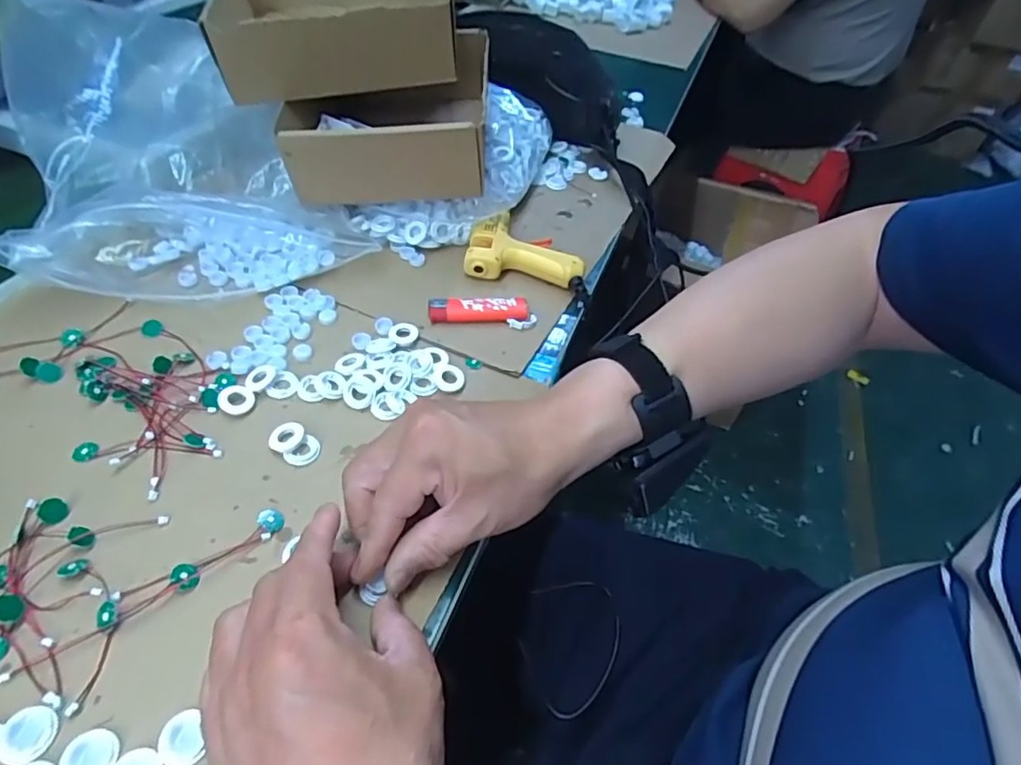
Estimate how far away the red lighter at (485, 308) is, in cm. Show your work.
Edges: (428, 311), (529, 309)
True size ≈ 8.3 cm
Apparent size = √((529 - 428)² + (311 - 309)²) = 101 px
Focal length ≈ 580 px
Depth = focal length × true size / apparent size = 580 × 8.3 / 101 = 47.7 cm
